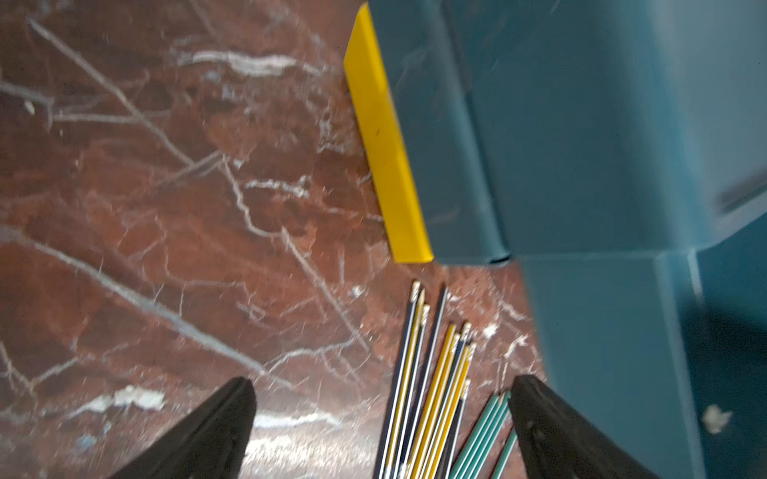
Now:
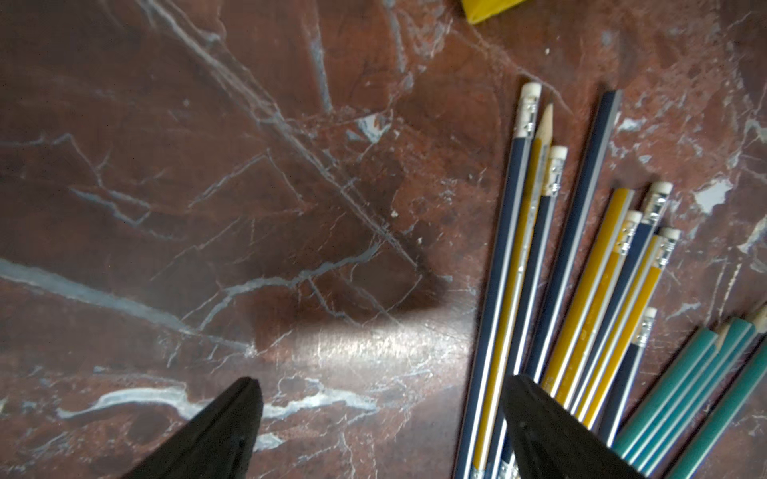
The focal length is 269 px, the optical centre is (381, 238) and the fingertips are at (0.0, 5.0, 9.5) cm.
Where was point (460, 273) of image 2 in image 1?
[386, 355]
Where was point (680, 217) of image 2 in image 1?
[478, 338]
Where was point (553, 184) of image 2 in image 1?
[424, 320]
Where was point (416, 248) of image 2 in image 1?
[368, 342]
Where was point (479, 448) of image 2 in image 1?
[389, 454]
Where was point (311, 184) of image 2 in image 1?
[330, 310]
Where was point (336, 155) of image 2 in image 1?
[342, 300]
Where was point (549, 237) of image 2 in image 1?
[423, 343]
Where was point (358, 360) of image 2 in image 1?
[336, 396]
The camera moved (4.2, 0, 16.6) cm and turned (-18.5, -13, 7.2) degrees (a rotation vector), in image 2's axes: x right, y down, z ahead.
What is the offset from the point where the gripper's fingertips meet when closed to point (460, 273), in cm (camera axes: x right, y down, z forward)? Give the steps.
Match in image 1: (386, 355)
Lens distortion: small, but non-square pixels can throw off triangulation
Estimated depth ≈ 12.1 cm
Right of the camera = (x − centre x) × depth ÷ focal length = (460 − 381) × 12.1 ÷ 269 = 3.6 cm
Down from the camera = (y − centre y) × depth ÷ focal length = (273 − 238) × 12.1 ÷ 269 = 1.6 cm
From the fingertips = (right, down, depth) − fingertips = (3.6, 1.6, 12.1) − (0.0, 5.0, 9.5) = (3.6, -3.4, 2.6) cm
Between the fingers? no
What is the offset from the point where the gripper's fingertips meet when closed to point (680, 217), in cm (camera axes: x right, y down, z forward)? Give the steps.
Match in image 1: (478, 338)
Lens distortion: small
Corrected for the turn = (478, 338) rotated by (18.5, 13, -7.2) degrees = (554, 235)
Shift in x = 554 − 680 = -126 px
Pixels from centre = 554 − 381 = 173 px
Depth = (focal length × move right − pixels from centre × move ahead) ÷ shift = (269 × 4.2 − 173 × 16.6) ÷ (-126) = (1129.8 − 2871.8) ÷ (-126) = -1742 ÷ (-126) = 13.8 cm
Right of the camera = (x − centre x) × depth ÷ focal length = (680 − 381) × 13.8 ÷ 269 = 15.3 cm
Down from the camera = (y − centre y) × depth ÷ focal length = (217 − 238) × 13.8 ÷ 269 = -1.1 cm
From the fingertips = (right, down, depth) − fingertips = (15.3, -1.1, 13.8) − (0.0, 5.0, 9.5) = (15.3, -6.1, 4.3) cm
Between the fingers? no
